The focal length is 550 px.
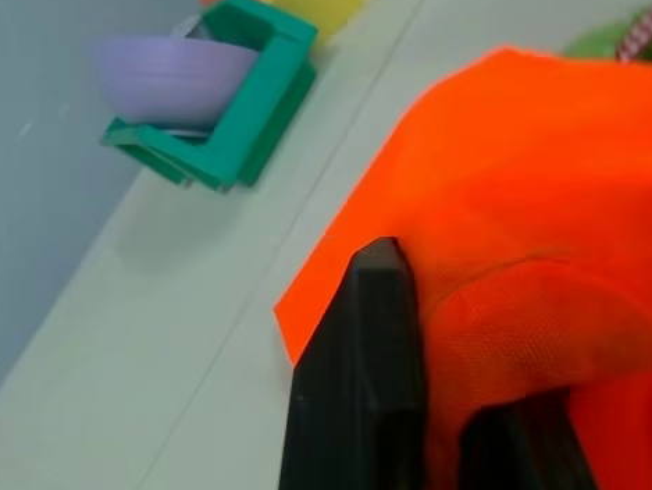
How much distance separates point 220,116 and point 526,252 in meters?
0.320

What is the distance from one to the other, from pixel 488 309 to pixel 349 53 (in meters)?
0.329

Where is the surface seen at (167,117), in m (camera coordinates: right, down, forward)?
(-0.104, -0.084, 0.358)

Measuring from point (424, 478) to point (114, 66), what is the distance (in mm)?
355

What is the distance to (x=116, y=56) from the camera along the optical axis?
347mm

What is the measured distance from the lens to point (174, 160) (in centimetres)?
35.8

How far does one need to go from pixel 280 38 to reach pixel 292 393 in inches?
12.86

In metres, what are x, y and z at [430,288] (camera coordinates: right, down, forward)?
(0.013, 0.006, 0.070)

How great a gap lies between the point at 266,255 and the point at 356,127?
88 mm

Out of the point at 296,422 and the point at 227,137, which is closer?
the point at 296,422

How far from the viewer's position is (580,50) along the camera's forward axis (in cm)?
18.2

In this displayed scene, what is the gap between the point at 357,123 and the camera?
0.306 meters

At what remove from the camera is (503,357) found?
0.200 feet

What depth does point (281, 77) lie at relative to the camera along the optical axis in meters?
0.352

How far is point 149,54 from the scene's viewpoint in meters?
0.338

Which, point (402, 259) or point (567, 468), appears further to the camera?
point (402, 259)

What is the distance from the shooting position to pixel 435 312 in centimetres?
6.6

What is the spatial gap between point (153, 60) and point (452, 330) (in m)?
0.328

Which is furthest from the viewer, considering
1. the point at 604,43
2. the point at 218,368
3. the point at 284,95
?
the point at 284,95

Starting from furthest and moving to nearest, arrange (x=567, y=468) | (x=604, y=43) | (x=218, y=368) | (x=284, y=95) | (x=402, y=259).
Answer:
(x=284, y=95) → (x=218, y=368) → (x=604, y=43) → (x=402, y=259) → (x=567, y=468)

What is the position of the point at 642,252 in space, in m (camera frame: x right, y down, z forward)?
(0.038, 0.001, 0.064)

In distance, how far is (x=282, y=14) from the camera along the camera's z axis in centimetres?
35.6

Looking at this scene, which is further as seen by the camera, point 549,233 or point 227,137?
point 227,137
